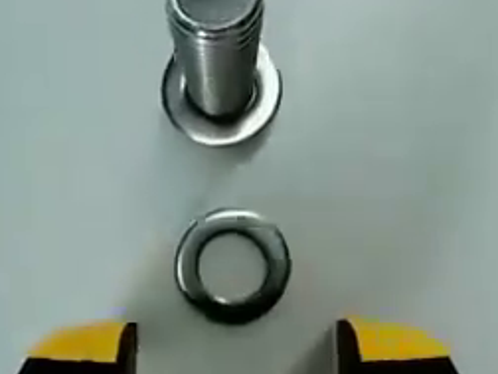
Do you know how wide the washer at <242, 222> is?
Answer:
It's about 1.4 in across.
